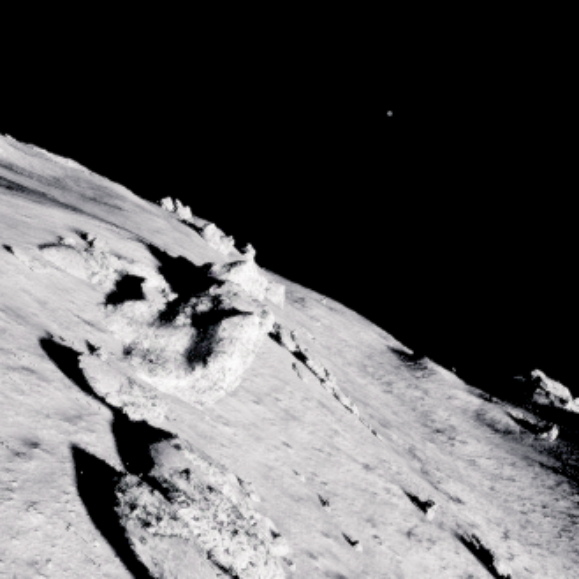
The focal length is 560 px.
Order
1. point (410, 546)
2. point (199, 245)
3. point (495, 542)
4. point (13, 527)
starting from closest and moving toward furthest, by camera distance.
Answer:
1. point (13, 527)
2. point (410, 546)
3. point (495, 542)
4. point (199, 245)

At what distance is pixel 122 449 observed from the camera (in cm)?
943

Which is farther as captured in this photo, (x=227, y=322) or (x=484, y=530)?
(x=484, y=530)

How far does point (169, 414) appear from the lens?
12459 millimetres

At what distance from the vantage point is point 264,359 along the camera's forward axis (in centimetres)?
2146

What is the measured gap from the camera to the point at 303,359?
85.2 ft

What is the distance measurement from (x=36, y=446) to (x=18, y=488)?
3.21ft

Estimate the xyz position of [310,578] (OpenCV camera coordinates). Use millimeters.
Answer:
(386, 4885, 10855)

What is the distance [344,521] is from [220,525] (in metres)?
7.50

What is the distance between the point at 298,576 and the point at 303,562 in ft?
2.44

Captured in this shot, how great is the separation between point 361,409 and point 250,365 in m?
22.3

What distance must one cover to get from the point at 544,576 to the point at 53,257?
27.2 m

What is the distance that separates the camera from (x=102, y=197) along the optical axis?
2209 inches

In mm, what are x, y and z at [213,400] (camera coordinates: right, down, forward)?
(-1811, 2538, 14329)

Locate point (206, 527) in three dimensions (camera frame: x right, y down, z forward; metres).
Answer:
(-1.11, 3.13, 8.39)

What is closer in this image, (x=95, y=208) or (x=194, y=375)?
(x=194, y=375)

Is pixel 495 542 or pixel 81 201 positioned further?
pixel 81 201

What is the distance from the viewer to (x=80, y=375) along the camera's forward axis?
10.7 metres

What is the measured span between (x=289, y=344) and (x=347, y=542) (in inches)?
444

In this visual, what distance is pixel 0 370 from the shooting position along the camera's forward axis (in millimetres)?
8830

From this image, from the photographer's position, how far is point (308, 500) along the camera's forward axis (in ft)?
48.5

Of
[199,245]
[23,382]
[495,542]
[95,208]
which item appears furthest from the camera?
[199,245]

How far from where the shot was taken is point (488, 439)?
75.7 meters
